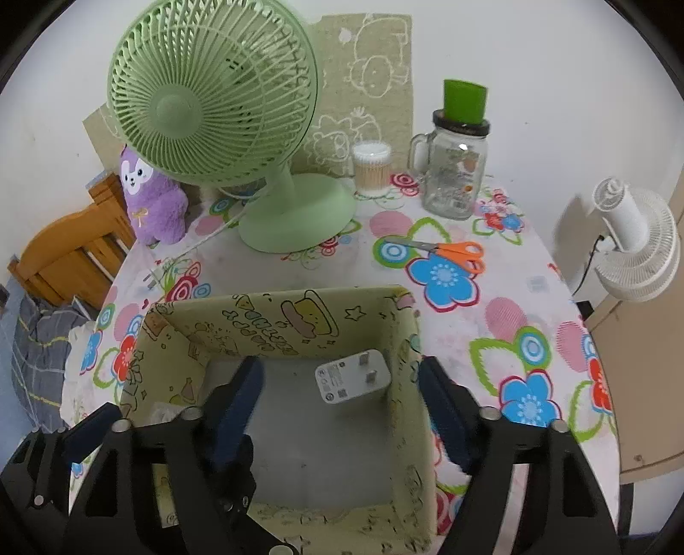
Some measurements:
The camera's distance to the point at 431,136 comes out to 272 mm.
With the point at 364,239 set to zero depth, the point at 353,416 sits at -128 mm.
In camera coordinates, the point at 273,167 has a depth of 226 mm.
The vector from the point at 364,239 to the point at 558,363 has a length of 275 mm.
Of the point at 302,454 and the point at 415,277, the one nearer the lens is the point at 302,454.
